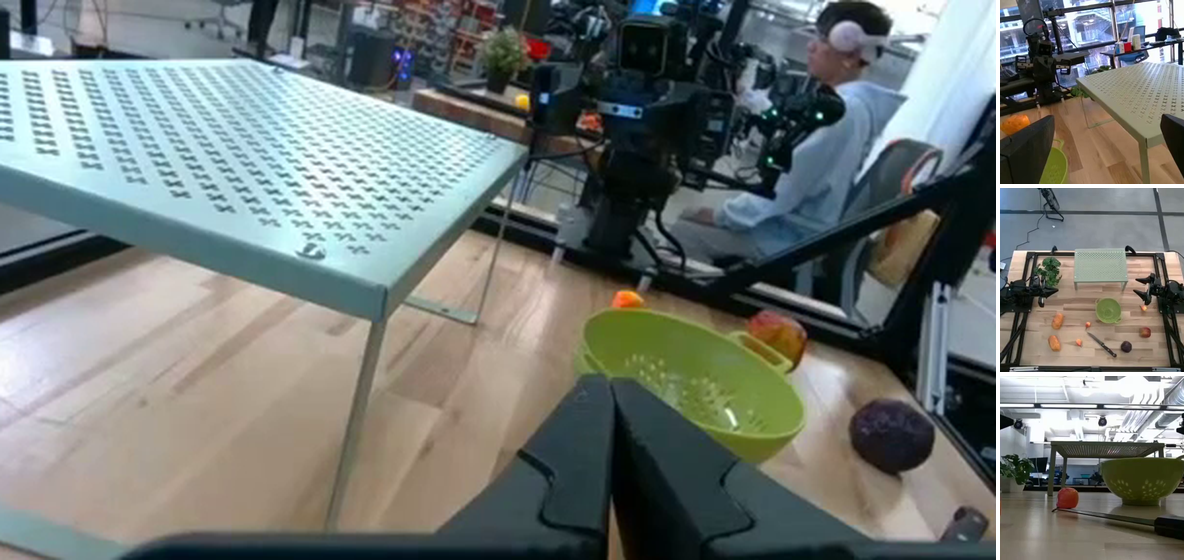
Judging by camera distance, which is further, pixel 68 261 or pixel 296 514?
pixel 68 261

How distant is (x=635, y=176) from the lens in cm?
70.7

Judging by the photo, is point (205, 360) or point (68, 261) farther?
point (68, 261)

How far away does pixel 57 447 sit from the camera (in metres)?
0.305

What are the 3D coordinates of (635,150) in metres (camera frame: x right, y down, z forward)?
(0.149, -0.139, 0.677)

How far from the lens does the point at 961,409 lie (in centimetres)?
74.2

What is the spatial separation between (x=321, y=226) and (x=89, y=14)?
4.582 meters

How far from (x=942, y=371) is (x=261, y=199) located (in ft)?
2.330

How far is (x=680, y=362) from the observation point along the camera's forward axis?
453 mm

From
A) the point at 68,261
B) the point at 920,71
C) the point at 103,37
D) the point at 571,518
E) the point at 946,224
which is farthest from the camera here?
the point at 103,37

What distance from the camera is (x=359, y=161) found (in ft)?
1.043

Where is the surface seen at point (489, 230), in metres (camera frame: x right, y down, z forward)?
(-0.009, -0.059, 0.774)

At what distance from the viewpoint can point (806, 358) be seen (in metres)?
0.665

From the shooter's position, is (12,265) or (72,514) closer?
(72,514)

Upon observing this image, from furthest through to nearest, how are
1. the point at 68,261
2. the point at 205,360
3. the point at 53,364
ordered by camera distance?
the point at 68,261, the point at 205,360, the point at 53,364

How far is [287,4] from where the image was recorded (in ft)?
12.079

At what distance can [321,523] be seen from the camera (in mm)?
301

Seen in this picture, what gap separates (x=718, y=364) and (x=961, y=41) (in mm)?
3454

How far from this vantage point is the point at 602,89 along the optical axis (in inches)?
22.41

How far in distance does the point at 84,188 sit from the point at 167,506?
6.17 inches

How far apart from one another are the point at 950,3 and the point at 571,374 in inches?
137.71

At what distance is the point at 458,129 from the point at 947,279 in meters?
0.613

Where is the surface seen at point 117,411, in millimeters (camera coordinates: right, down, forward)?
(-196, 68, 337)
